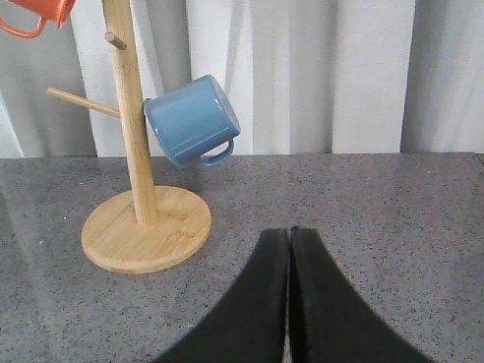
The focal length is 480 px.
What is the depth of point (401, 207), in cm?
57.1
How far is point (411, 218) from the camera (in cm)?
55.3
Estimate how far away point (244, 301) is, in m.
0.080
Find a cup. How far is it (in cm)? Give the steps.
Location: (193, 119)
Edge pixels: (158, 141), (233, 111)
Size in the image = sqrt((233 - 158)**2 + (141 - 111)**2) = 81 px
Actual size ~ 7.5 cm
Distance = focal length * actual size / size in the image = 480 * 7.5 / 81 = 44.4 cm
